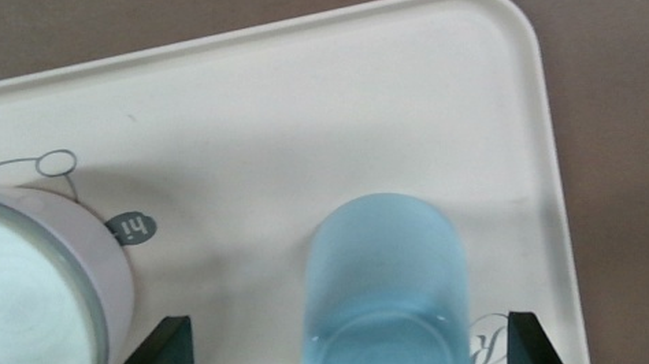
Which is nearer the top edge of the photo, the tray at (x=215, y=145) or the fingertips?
the tray at (x=215, y=145)
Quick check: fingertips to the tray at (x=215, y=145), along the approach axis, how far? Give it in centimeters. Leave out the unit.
8.3
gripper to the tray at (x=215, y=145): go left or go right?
left
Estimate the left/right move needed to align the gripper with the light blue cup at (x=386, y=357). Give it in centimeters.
right 1.0
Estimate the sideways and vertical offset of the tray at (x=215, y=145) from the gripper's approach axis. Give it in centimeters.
left 6.8, then up 4.5
